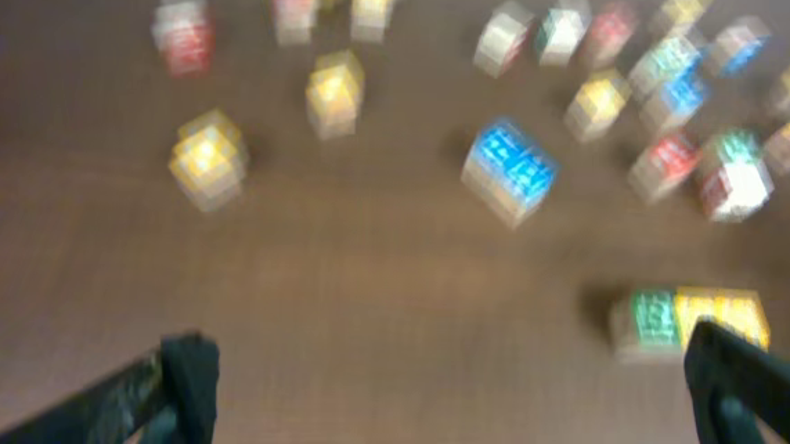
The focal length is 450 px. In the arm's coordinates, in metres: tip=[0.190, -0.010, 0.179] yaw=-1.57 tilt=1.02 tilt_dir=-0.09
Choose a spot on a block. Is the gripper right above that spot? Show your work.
Block: at (509, 172)
Spot straight below the gripper: (382, 430)
Gap right in the image: about 0.079 m
Gap up in the image: about 0.170 m
Image right, in the arm's axes = (cos(yaw), sin(yaw)) = (cos(-1.57), sin(-1.57)) = (0.001, -1.000)
Image up, in the arm's axes = (-sin(yaw), cos(yaw)) = (1.000, 0.001)
Move = gap right * image right + gap up * image up = 0.079 * (0.001, -1.000) + 0.170 * (1.000, 0.001) = (0.170, -0.079) m
Goal = tip + move = (0.190, -0.010) + (0.170, -0.079) = (0.360, -0.089) m
Length of the move = sqrt(0.170^2 + (-0.079)^2) = 0.187 m
Lined up (within 0.02 m)? 0.187 >= 0.02, so no
